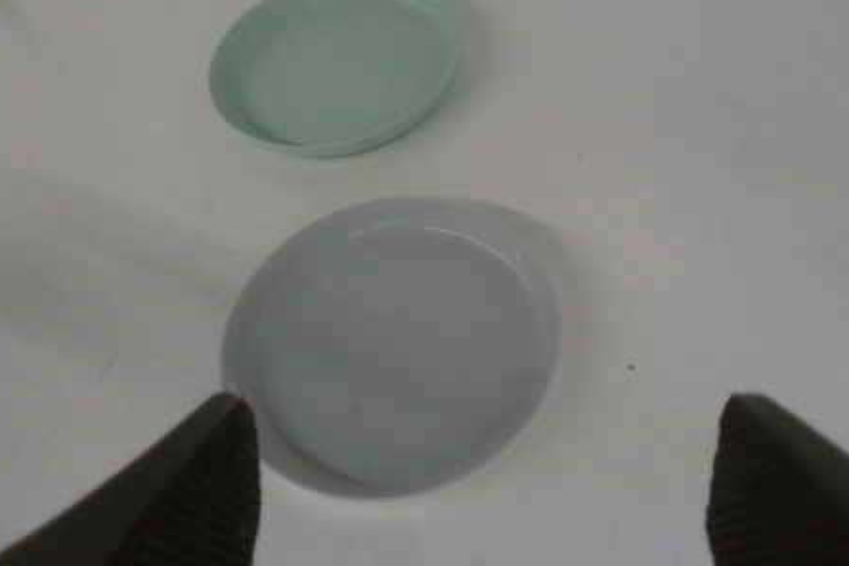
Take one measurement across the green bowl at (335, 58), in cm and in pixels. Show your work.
Real size ≈ 18.2 cm
Opposite edges: (215, 99), (459, 29)
Apparent size = √((459 - 215)² + (99 - 29)²) = 254 px
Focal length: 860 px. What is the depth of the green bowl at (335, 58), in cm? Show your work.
Distance = focal length × real size / apparent size = 860 × 18.2 / 254 = 61.6 cm
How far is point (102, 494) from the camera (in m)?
0.088
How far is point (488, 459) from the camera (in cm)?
41.1
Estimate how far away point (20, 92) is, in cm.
68.1
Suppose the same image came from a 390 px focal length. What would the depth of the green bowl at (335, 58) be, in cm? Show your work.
Distance = focal length × real size / apparent size = 390 × 18.2 / 254 = 27.9 cm
